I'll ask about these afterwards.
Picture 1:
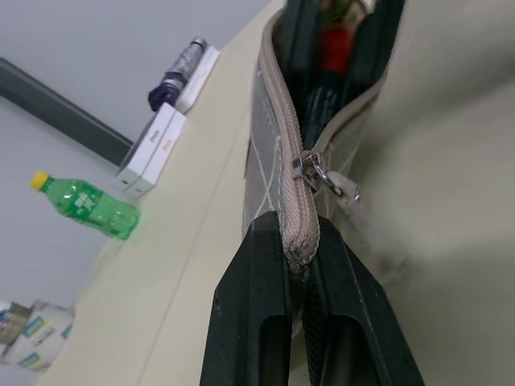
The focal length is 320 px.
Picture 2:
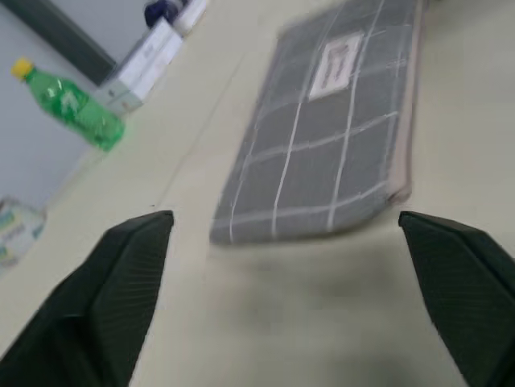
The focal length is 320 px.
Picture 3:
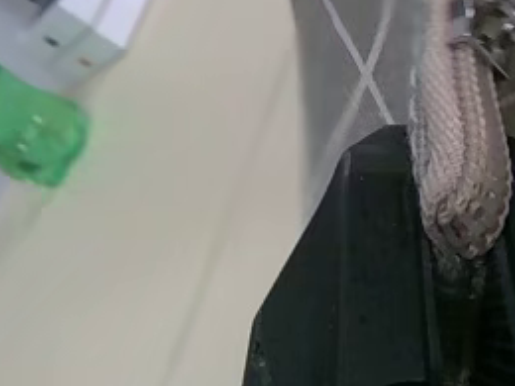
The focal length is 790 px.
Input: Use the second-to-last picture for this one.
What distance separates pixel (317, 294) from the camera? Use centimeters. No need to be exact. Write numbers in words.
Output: thirteen centimetres
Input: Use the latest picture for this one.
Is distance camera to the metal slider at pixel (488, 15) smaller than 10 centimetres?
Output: yes
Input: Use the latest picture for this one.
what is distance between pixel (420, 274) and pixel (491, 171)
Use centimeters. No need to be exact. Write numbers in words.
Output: one centimetre
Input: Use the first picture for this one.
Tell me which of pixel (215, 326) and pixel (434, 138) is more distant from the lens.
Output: pixel (434, 138)
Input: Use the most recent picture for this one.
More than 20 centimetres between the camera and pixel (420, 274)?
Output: no
